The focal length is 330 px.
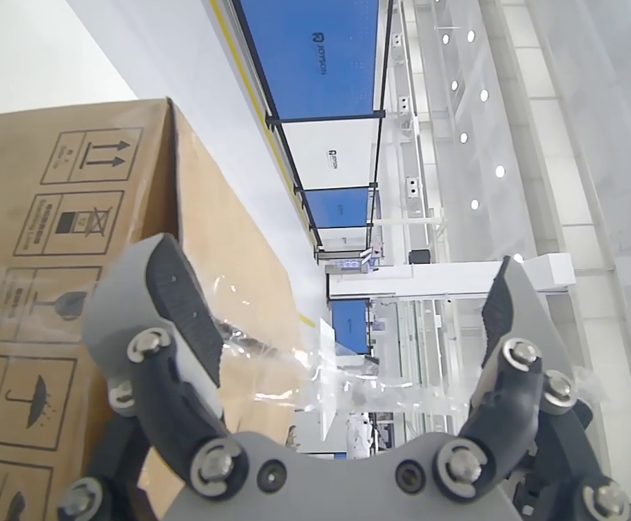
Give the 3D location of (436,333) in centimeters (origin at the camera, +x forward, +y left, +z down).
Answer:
(804.8, -301.0, 180.9)

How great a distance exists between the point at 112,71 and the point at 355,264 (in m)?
6.92

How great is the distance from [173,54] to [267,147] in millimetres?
1635

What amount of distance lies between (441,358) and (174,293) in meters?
8.82

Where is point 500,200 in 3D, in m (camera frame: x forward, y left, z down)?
(7.212, -4.273, -1.376)

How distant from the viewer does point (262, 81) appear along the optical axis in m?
2.67

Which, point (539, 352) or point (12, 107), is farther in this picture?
point (12, 107)

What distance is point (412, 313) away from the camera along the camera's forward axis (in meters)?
8.15

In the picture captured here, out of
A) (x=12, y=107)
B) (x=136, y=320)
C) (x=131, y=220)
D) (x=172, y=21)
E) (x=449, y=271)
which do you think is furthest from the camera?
(x=449, y=271)

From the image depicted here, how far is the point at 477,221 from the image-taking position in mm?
7814

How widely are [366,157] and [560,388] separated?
3810 mm

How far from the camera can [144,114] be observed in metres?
0.19

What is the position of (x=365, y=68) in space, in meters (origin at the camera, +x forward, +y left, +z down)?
(2.523, -0.396, -1.541)

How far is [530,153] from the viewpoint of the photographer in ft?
22.09

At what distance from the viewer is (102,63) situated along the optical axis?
0.34 metres

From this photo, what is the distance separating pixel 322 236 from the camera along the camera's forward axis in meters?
6.00

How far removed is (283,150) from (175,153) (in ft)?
12.08

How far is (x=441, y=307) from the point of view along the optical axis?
8.05 meters

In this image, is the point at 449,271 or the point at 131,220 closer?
the point at 131,220

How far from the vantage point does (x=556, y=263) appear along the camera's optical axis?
5984mm

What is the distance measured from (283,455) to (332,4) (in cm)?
263.4

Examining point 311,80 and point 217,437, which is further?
point 311,80

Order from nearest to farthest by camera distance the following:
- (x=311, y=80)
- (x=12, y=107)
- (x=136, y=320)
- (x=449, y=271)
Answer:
(x=136, y=320) < (x=12, y=107) < (x=311, y=80) < (x=449, y=271)
